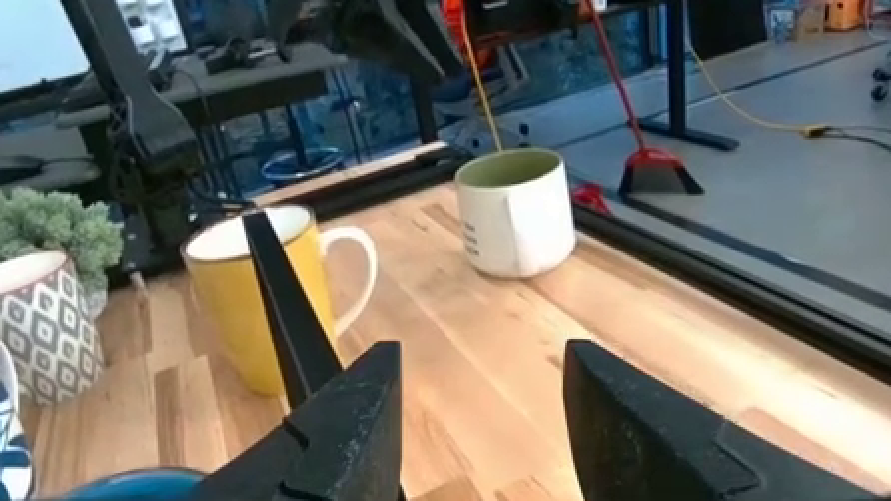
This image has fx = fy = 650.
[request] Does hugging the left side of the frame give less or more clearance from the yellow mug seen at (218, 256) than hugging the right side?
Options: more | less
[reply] less
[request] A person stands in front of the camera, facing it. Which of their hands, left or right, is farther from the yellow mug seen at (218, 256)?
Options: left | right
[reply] left
